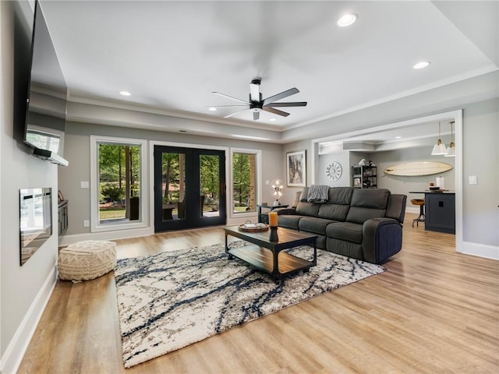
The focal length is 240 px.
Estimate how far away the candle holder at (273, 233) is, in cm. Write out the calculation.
Edges: (273, 226), (273, 242)
Actual size ≈ 20.0 cm
Size in the image = 242 − 226 = 16 px
Distance = focal length × actual size ÷ size in the image = 240 × 20.0 ÷ 16 = 300.0 cm
